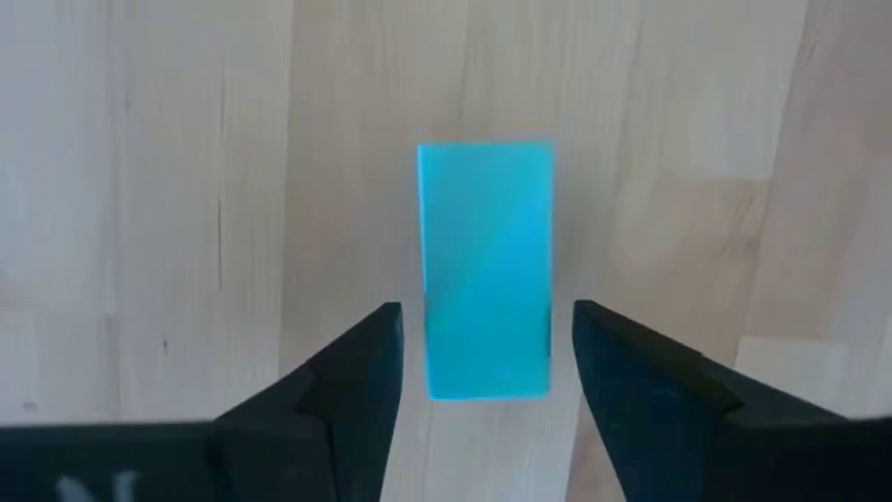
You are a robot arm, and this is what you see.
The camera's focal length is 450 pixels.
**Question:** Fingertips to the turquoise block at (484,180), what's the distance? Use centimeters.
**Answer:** approximately 3.7 cm

